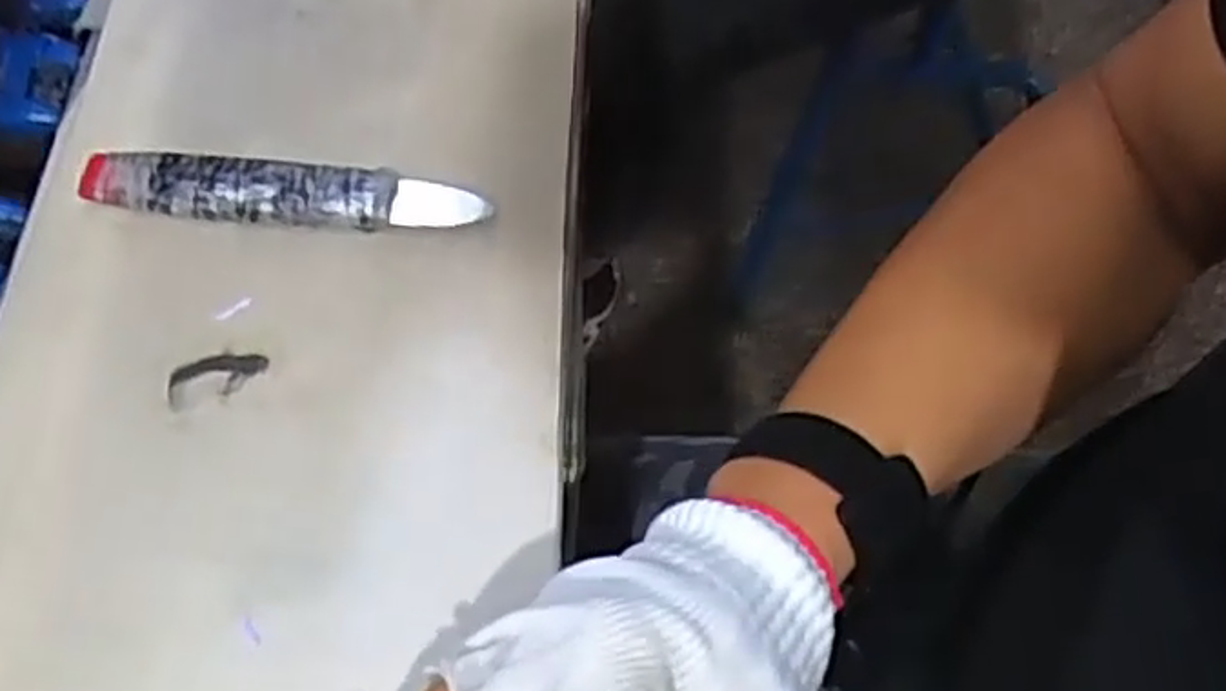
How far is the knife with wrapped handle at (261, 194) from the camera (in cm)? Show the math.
Edges: (78, 178), (494, 208)
True size ~ 17.4 cm
Size in the image = sqrt((494 - 78)**2 + (208 - 178)**2) = 417 px
Focal length ~ 1140 px
Distance from the camera = focal length * true size / size in the image = 1140 * 17.4 / 417 = 47.6 cm
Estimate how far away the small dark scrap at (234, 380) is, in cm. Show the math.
Edges: (167, 386), (269, 365)
True size ~ 4.0 cm
Size in the image = sqrt((269 - 167)**2 + (386 - 365)**2) = 104 px
Distance from the camera = focal length * true size / size in the image = 1140 * 4.0 / 104 = 43.8 cm
